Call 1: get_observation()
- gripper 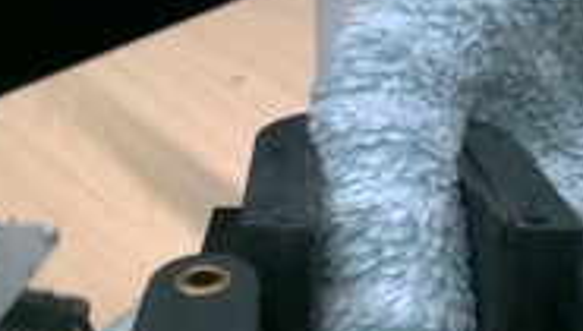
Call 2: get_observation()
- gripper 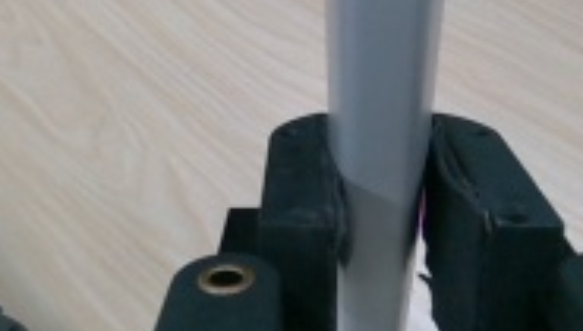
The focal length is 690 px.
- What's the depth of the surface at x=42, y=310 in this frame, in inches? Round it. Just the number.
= 12
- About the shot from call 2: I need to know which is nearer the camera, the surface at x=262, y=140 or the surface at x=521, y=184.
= surface at x=521, y=184
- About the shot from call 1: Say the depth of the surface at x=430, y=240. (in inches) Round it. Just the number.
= 3
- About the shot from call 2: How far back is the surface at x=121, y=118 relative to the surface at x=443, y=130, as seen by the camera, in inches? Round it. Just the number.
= 11
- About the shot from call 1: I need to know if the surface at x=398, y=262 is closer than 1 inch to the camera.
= no
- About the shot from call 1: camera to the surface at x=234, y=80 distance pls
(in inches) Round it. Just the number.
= 22
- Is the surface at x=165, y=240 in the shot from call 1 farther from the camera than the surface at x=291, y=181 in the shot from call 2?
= yes
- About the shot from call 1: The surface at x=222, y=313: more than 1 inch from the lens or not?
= yes
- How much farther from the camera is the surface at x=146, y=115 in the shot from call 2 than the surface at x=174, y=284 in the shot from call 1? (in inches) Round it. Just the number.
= 12
